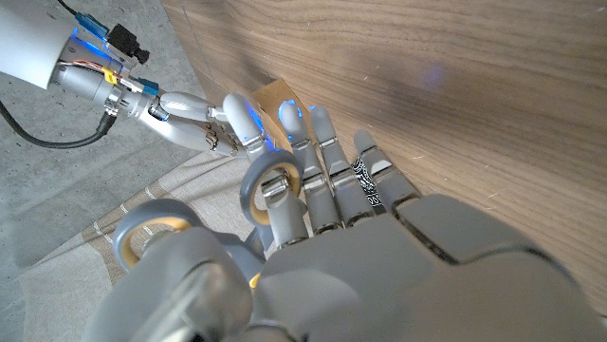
- What's the length of the vector from the spot at (153, 118) to the spot at (432, 98)?
(A) 0.65 meters
(B) 0.33 meters
(C) 0.17 meters
- (B)
- Along the viewing direction, how far away is the spot at (439, 32)?
(A) 0.28 meters
(B) 0.52 meters
(C) 0.96 meters
(D) 0.16 meters
- (D)
- How far off is the spot at (462, 112) from whoever took this picture?
(A) 0.08 meters
(B) 0.17 meters
(C) 0.04 meters
(D) 0.35 meters
- (B)
- What distance separates the spot at (376, 70) from the spot at (332, 42)?
(A) 0.04 meters
(B) 0.03 meters
(C) 0.06 meters
(D) 0.02 meters
- (C)
- The spot at (268, 24) and the spot at (332, 42): which one is nearer to the camera?
(A) the spot at (268, 24)
(B) the spot at (332, 42)
- (B)
